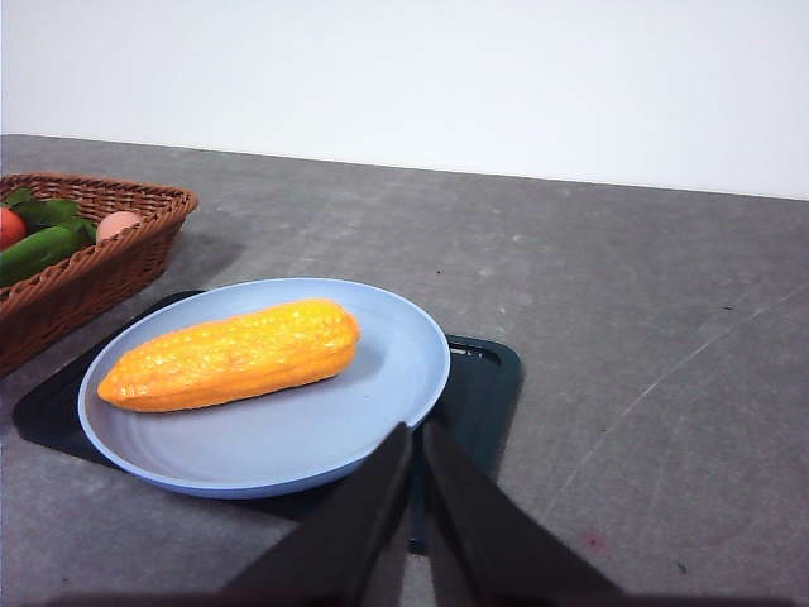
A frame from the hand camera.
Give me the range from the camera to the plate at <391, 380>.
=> About 34.2 cm
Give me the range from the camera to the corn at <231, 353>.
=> About 30.4 cm
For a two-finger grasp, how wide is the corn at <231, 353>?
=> About 4.6 cm
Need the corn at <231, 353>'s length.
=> About 13.8 cm
